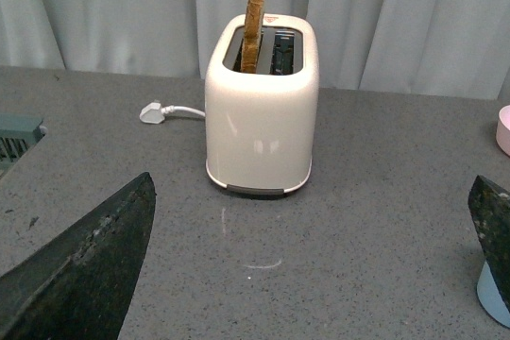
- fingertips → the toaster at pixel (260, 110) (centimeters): 29.3
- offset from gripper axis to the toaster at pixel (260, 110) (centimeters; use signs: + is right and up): [-2.4, -12.2]
